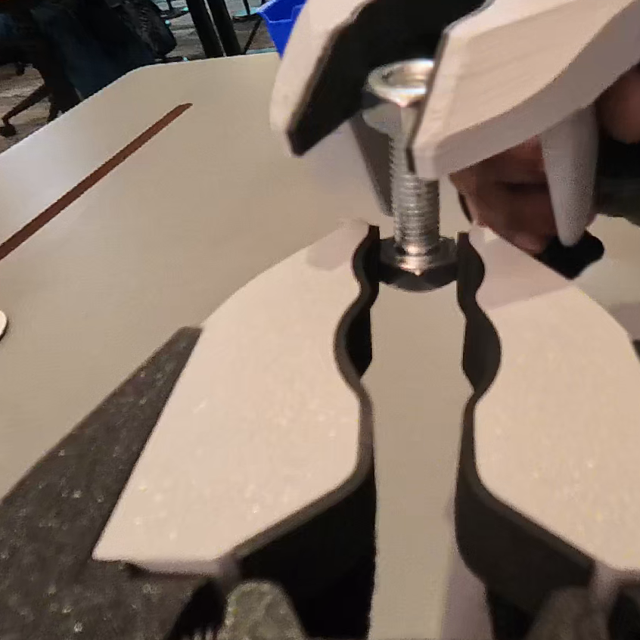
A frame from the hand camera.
How much distance separates the camera from the silver nut at (417,258) in centimetres? Answer in a sentence. The camera's distance to the silver nut at (417,258) comes out to 12.4 centimeters.
Checking: how far is the grey table at (75,344) from the silver nut at (417,258) in centimetres? Answer in a sentence. A straight line from the grey table at (75,344) to the silver nut at (417,258) would be 30.2 centimeters long.
Please tell me the depth of pixel (178,26) as seen from the camera. Use centimetres. Answer in a sentence. The camera's distance to pixel (178,26) comes out to 449.3 centimeters.
Camera distance of pixel (203,113) in centimetres? Answer in a sentence. From the lens, pixel (203,113) is about 65.0 centimeters away.
Does the camera see pixel (250,523) at a greater distance than the grey table at (75,344)? Answer yes or no. No.
Estimate how far from the lens pixel (211,144) is. Use centimetres. Answer in a sentence. Measured from the camera, pixel (211,144) is 57.0 centimeters away.
depth from camera for pixel (93,264)
Use centimetres. Answer in a sentence. By my estimate, pixel (93,264) is 45.1 centimeters from the camera.
